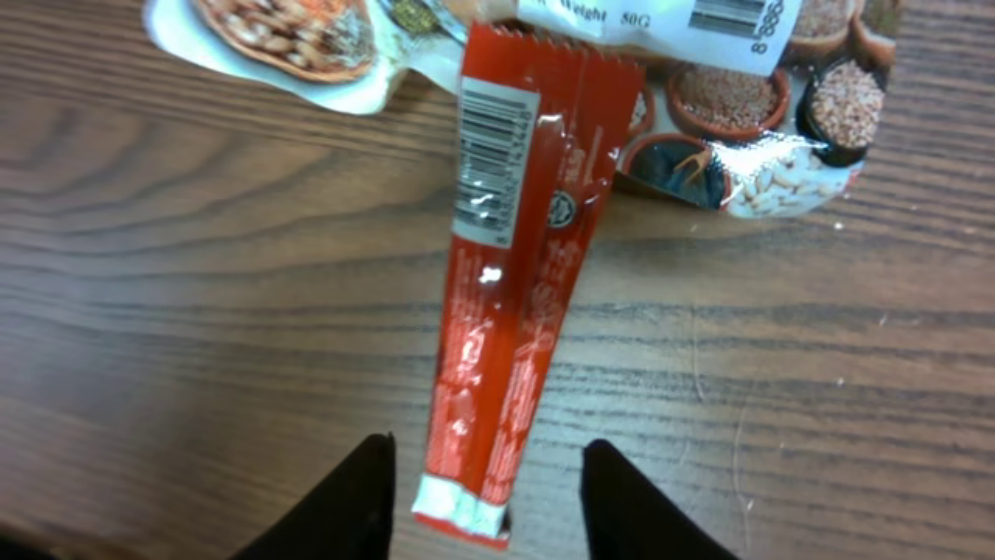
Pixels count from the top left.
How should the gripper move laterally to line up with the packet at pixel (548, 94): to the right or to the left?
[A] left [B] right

B

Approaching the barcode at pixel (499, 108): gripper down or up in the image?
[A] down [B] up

B

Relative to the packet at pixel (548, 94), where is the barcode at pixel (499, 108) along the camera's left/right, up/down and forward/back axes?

left: 0.9 centimetres / down: 0.2 centimetres / forward: 0.3 centimetres

